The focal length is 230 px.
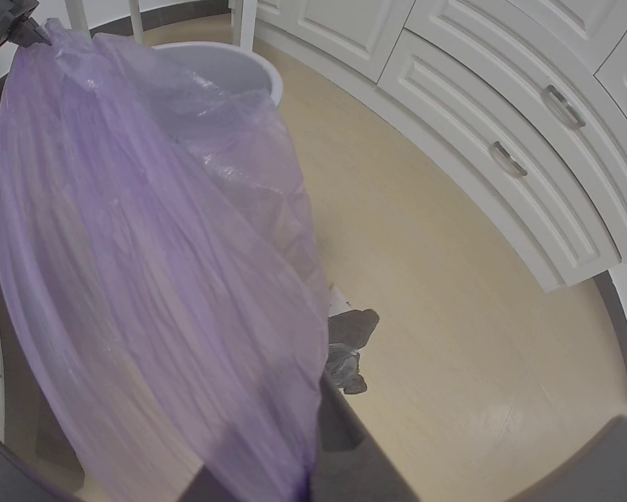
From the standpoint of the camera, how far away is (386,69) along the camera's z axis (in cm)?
52.3

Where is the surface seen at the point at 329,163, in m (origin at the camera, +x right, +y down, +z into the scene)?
(0.037, -0.193, 0.499)

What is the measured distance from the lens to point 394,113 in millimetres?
603

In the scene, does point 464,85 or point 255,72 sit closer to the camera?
point 255,72

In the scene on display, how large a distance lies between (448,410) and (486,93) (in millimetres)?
653

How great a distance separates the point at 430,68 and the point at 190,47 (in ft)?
1.767

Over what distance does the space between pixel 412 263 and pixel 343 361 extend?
31.2cm

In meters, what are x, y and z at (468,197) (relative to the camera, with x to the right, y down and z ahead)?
(0.444, -0.147, 0.594)

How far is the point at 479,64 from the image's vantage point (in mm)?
364

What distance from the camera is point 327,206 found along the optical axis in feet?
1.470

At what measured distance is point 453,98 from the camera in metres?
0.462

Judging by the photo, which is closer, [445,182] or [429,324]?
[429,324]

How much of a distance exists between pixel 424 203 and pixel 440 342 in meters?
0.311

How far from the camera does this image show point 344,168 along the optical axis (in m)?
0.504

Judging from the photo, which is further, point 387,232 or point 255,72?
point 387,232

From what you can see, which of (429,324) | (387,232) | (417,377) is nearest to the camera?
(417,377)

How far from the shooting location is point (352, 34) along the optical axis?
506 millimetres

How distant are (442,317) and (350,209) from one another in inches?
10.94

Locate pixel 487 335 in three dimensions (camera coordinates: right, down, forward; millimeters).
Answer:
(377, 184, 429)

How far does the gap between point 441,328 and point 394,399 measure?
16.1cm

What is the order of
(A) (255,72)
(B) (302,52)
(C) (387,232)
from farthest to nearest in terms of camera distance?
1. (B) (302,52)
2. (C) (387,232)
3. (A) (255,72)

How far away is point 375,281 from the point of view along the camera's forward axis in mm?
408

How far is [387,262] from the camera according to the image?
1.416 ft
